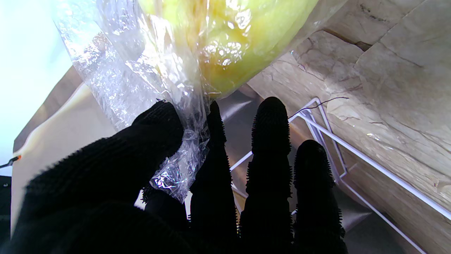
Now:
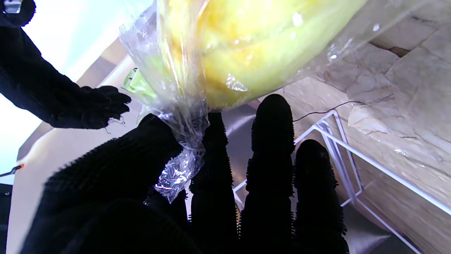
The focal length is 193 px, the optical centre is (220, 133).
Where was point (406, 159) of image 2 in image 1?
[378, 142]
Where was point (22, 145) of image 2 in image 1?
[17, 136]
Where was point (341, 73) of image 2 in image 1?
[319, 64]
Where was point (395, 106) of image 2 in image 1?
[364, 95]
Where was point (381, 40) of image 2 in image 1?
[348, 35]
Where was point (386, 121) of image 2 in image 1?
[358, 108]
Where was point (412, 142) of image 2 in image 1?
[380, 127]
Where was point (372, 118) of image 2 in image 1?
[347, 105]
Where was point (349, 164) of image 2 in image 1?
[333, 148]
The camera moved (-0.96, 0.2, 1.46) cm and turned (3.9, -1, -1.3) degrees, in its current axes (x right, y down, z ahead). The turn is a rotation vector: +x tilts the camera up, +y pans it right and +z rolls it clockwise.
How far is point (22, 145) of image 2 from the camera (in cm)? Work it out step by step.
Match in image 1: (17, 136)
Lens distortion: too large to triangulate
Depth by eye ~ 98.8 cm
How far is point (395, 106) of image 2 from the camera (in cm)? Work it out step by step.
Match in image 1: (364, 95)
Lens distortion: small
Without the rotation = (364, 95) rotated by (-3.9, 1, 1.3) degrees = (368, 111)
Shift in x = 368 - 395 = -27 px
Pixels from centre = 368 - 220 = 148 px
Depth = (focal length * move right - pixels from centre * move ahead) / shift = (193 * (-0.96) - 148 * 1.46) / (-27) = (-185.28 - 216.08) / (-27) = -401.36 / (-27) = 14.9 cm
